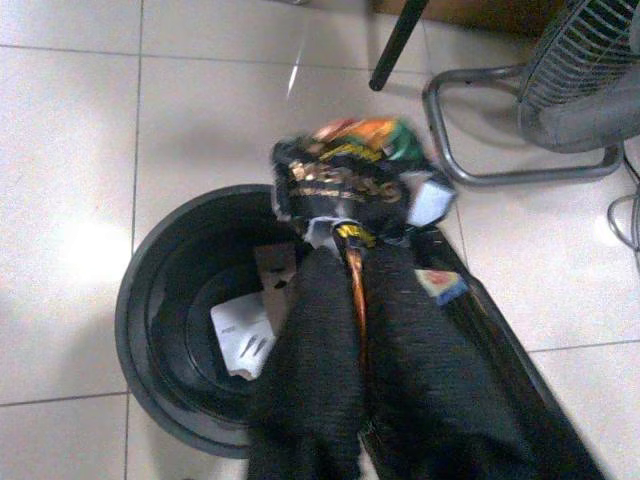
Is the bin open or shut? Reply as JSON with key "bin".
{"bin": "open"}

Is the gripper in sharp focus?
No, the gripper looks blurry.

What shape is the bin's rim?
Round

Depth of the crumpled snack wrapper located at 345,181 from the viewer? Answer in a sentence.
That's 10.4 centimetres.

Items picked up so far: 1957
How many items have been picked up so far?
So far, 1957 items have been picked up.

